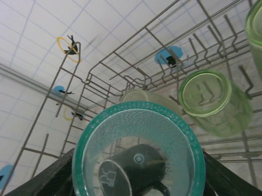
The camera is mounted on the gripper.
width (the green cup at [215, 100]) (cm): 6.7
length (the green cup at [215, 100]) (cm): 11.3
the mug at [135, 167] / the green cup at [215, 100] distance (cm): 14.1
